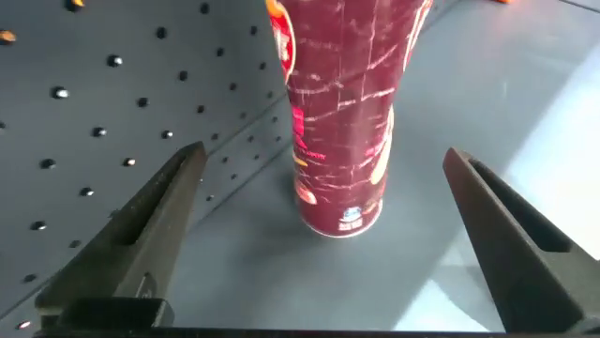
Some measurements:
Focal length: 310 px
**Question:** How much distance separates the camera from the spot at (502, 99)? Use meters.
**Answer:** 0.303 m

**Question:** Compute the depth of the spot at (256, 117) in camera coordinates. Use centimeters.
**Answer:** 22.4 cm

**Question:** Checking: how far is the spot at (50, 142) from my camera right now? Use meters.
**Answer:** 0.132 m

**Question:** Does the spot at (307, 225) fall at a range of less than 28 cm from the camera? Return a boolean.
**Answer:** True

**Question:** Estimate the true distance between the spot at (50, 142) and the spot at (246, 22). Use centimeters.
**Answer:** 11.3 cm

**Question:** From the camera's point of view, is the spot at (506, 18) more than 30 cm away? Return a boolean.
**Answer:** True

